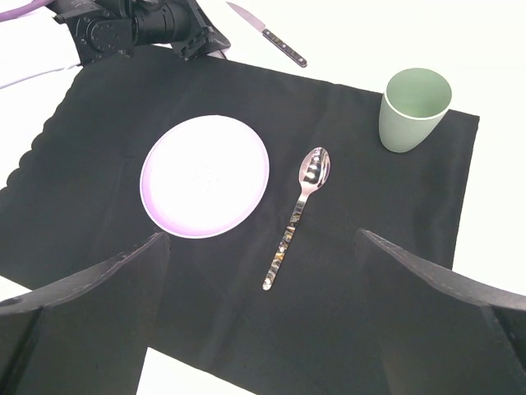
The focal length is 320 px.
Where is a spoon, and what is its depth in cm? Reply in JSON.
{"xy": [315, 168], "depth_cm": 45.1}
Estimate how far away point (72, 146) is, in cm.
56.5
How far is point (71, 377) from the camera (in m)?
0.08
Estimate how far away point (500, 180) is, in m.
0.42
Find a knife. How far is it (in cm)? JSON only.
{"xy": [300, 61], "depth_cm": 54.7}
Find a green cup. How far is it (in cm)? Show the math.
Position in the image: (417, 96)
Opposite edges: (385, 146), (434, 72)
Apparent size = √((434 - 385)² + (146 - 72)²) = 89 px
Real size ≈ 10.9 cm
Depth = focal length × real size / apparent size = 320 × 10.9 / 89 = 39.2 cm
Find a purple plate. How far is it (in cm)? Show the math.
Position in the image: (205, 173)
Opposite edges: (157, 224), (252, 129)
Apparent size = √((252 - 157)² + (224 - 129)²) = 134 px
Real size ≈ 19.7 cm
Depth = focal length × real size / apparent size = 320 × 19.7 / 134 = 47.0 cm
